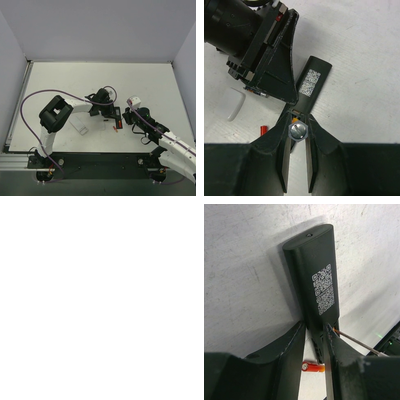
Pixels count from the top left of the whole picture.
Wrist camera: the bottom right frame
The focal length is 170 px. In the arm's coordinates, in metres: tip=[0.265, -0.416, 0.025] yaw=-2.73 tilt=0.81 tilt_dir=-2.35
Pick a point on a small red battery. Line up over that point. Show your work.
Small red battery: at (312, 366)
Going straight down, the gripper lands at: (313, 325)
Offset right in the picture ~ -0.002 m
Offset up in the picture ~ -0.062 m
Picture right, in the arm's axes = (cos(yaw), sin(yaw)) = (cos(-2.73), sin(-2.73)) = (-0.916, -0.400)
Picture up, in the arm's axes = (-sin(yaw), cos(yaw)) = (0.400, -0.916)
Move = offset right * picture right + offset up * picture up = -0.002 * (-0.916, -0.400) + (-0.062) * (0.400, -0.916) = (-0.023, 0.058) m
Goal = tip + move = (0.265, -0.416) + (-0.023, 0.058) = (0.242, -0.358) m
Length of the move = sqrt((-0.023)**2 + 0.058**2) = 0.062 m
Lined up already (within 0.02 m)? 0.062 >= 0.02, so no
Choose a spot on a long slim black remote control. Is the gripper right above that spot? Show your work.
Long slim black remote control: at (311, 275)
Going straight down, the gripper lands at: (313, 325)
Offset right in the picture ~ -0.006 m
Offset up in the picture ~ 0.053 m
Picture right, in the arm's axes = (cos(yaw), sin(yaw)) = (cos(-2.73), sin(-2.73)) = (-0.916, -0.400)
Picture up, in the arm's axes = (-sin(yaw), cos(yaw)) = (0.400, -0.916)
Move = offset right * picture right + offset up * picture up = -0.006 * (-0.916, -0.400) + 0.053 * (0.400, -0.916) = (0.027, -0.046) m
Goal = tip + move = (0.265, -0.416) + (0.027, -0.046) = (0.292, -0.462) m
Length of the move = sqrt(0.027**2 + (-0.046)**2) = 0.053 m
Lined up (within 0.02 m)? 0.053 >= 0.02, so no
